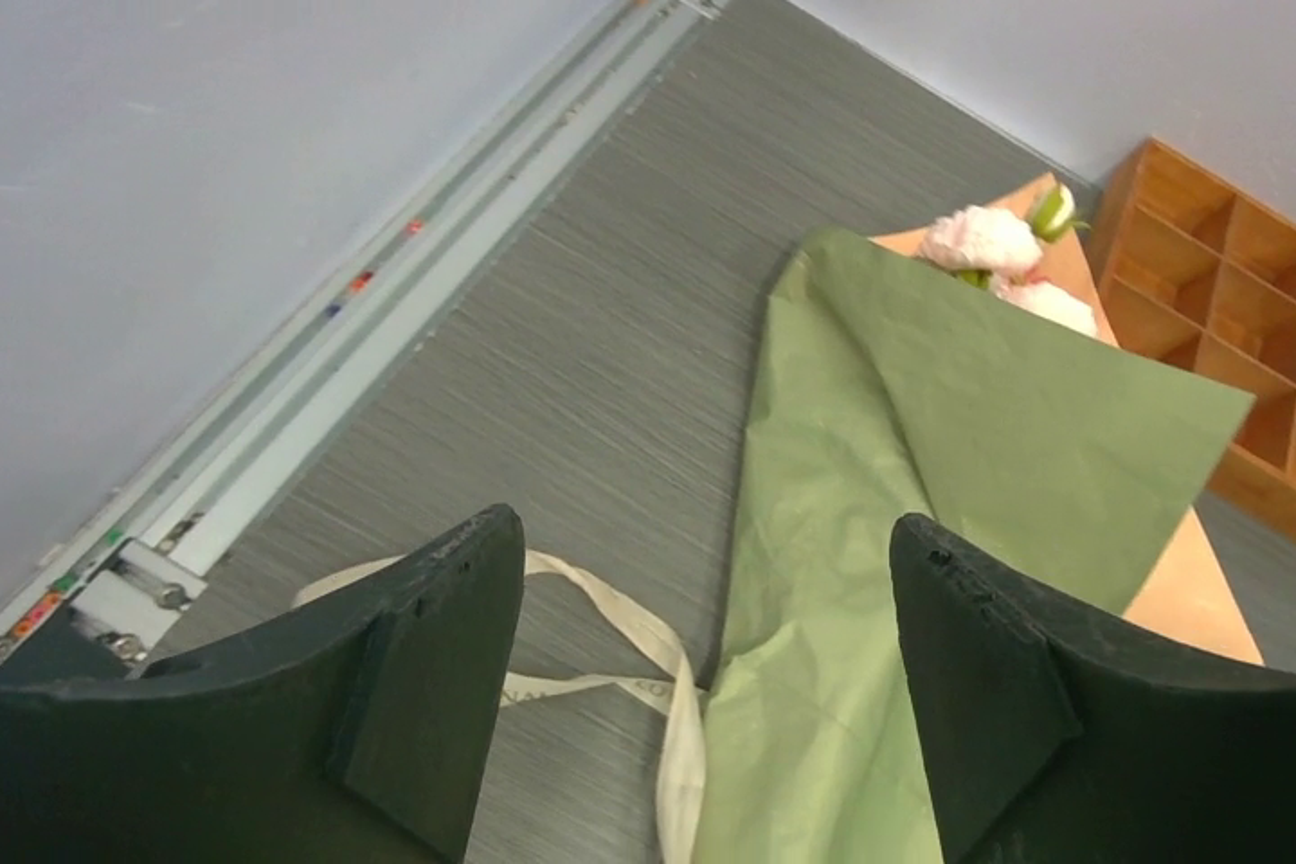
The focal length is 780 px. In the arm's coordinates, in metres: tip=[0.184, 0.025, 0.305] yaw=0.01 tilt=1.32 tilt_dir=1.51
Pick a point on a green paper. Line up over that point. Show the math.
Green paper: pixel (947, 409)
Going straight down, the gripper lands at: (565, 703)
Gap right in the image: about 0.166 m
Gap up in the image: about 0.128 m
Image right, in the arm's axes = (cos(yaw), sin(yaw)) = (cos(0.01), sin(0.01)) = (1.000, 0.010)
Image up, in the arm's axes = (-sin(yaw), cos(yaw)) = (-0.010, 1.000)
Move = gap right * image right + gap up * image up = 0.166 * (1.000, 0.010) + 0.128 * (-0.010, 1.000) = (0.165, 0.130) m
New position = tip + move = (0.184, 0.025) + (0.165, 0.130) = (0.349, 0.155) m
Length of the move = sqrt(0.165^2 + 0.130^2) = 0.210 m
Already lined up (within 0.02 m)? 0.210 >= 0.02, so no
